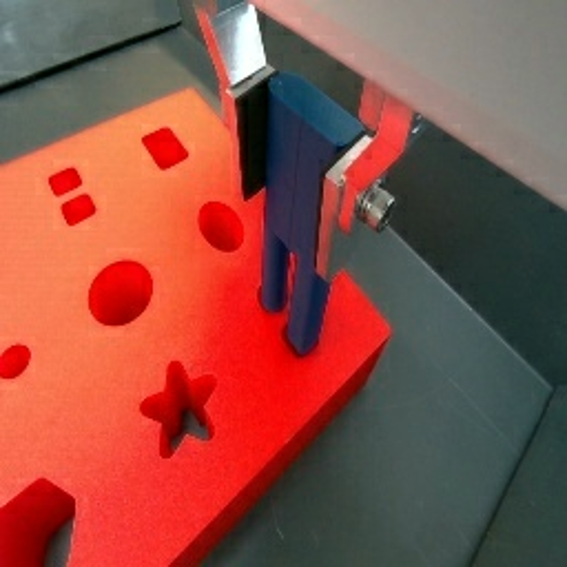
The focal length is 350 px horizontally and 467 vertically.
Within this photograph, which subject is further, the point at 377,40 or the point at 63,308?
the point at 63,308

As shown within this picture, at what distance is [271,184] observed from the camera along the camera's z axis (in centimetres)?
14.9

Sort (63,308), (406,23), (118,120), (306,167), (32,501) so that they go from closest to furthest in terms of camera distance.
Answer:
(406,23), (306,167), (32,501), (63,308), (118,120)

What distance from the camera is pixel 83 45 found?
386mm

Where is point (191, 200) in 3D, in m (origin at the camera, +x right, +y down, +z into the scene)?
(-0.058, -0.043, 0.236)

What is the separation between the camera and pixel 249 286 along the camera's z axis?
20.8 cm

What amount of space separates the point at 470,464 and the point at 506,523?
29mm

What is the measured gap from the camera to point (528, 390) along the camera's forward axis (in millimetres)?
247

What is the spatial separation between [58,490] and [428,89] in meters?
0.18

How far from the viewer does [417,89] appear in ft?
0.22

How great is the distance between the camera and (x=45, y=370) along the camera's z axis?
0.568 ft

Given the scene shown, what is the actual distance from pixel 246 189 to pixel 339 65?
0.21 meters

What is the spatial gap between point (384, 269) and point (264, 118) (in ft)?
0.60

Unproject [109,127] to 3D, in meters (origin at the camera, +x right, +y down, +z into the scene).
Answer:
(-0.129, -0.090, 0.264)

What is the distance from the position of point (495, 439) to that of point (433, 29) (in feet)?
0.77

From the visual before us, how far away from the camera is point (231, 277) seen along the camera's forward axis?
0.21 m

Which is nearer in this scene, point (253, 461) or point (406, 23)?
point (406, 23)

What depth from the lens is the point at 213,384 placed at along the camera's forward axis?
182 millimetres

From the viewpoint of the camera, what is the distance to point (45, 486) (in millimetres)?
155

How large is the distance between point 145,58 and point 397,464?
41.2cm

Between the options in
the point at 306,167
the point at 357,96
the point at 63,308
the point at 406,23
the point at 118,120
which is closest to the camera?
the point at 406,23

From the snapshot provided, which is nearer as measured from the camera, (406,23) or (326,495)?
(406,23)

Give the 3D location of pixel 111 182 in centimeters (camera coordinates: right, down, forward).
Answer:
(-11.4, -5.2, 23.7)
